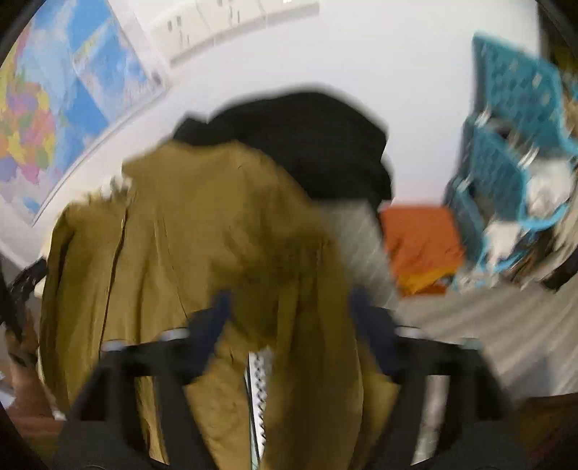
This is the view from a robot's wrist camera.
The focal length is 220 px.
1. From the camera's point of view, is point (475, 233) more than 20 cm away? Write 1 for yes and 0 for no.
1
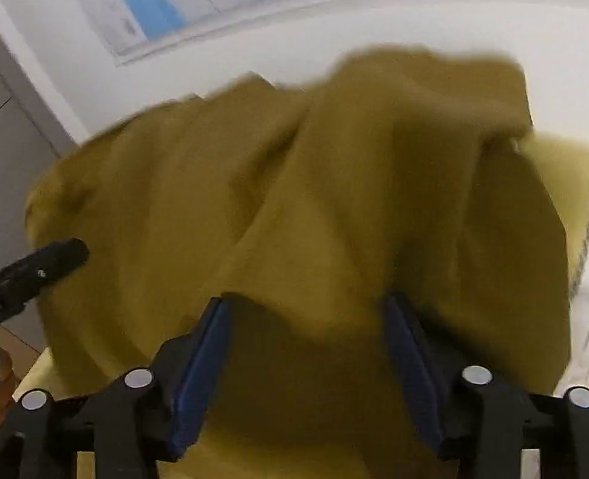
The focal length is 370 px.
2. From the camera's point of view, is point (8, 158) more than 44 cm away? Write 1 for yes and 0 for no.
1
